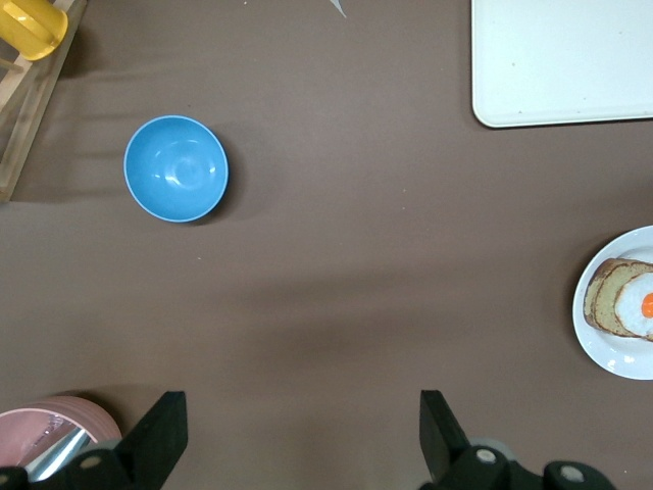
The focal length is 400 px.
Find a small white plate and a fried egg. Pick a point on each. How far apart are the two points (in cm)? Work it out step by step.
Small white plate: pixel (612, 358), depth ≈ 56.1 cm
Fried egg: pixel (622, 306), depth ≈ 54.1 cm
Offset across the image ≈ 7.8 cm
Depth offset = 56.1 - 54.1 = 2.0 cm
Straight-line distance = sqrt(offset across the image^2 + depth offset^2) = sqrt(7.8^2 + 2.0^2) = 8.1 cm
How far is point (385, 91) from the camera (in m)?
0.536
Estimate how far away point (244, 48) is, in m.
0.531
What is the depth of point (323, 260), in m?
0.573
